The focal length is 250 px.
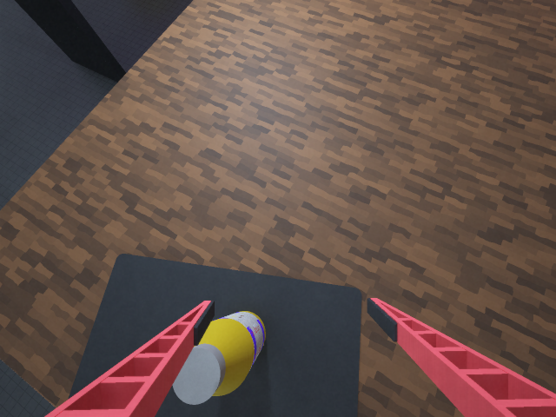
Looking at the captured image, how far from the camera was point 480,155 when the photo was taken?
36.1cm

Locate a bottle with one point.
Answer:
(221,357)

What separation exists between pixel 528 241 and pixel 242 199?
1.239ft

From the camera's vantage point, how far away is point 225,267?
331 millimetres

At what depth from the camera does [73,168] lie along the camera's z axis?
39.4cm

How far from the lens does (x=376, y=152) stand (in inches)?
14.66

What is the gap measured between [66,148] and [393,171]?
1.688 ft

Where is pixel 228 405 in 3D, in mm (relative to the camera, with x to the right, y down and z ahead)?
(-55, 220, 279)

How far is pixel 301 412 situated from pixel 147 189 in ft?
1.15

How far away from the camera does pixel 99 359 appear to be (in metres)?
0.30

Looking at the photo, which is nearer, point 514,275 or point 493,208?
point 514,275

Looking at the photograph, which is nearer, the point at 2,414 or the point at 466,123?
the point at 466,123

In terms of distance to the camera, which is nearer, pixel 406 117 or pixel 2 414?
pixel 406 117

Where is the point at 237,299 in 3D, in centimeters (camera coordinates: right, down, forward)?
(-5.1, 11.4, 31.5)

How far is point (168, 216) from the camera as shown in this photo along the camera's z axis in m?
0.36

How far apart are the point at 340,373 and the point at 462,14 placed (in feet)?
2.04

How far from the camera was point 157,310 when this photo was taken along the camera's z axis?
0.32 meters

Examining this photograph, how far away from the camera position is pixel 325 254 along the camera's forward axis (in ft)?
1.08
